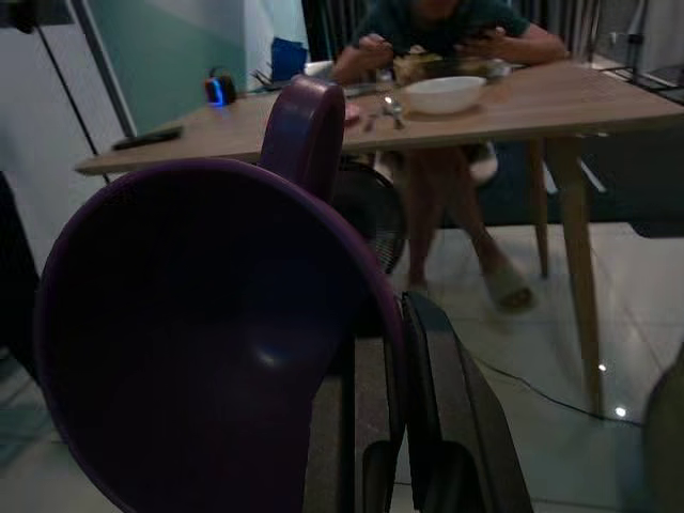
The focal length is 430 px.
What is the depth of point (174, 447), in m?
0.11
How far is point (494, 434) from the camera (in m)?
0.07
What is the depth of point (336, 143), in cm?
11.8
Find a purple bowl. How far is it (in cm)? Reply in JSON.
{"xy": [215, 332], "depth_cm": 13.6}
